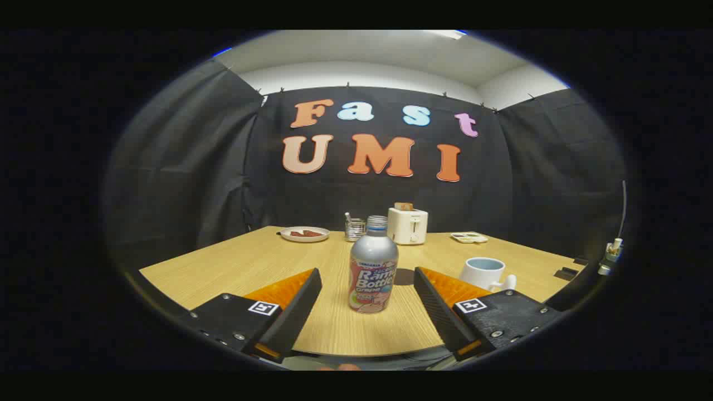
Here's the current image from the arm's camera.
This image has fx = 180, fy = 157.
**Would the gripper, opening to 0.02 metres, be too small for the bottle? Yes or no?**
Yes.

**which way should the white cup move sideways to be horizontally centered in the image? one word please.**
Left.

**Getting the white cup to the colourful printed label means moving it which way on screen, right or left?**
Left.

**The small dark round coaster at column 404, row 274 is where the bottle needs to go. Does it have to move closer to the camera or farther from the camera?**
Farther.

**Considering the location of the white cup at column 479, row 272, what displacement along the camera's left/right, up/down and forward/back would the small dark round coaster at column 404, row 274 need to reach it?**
Right: 0.062 metres, up: 0.066 metres and back: 0.167 metres.

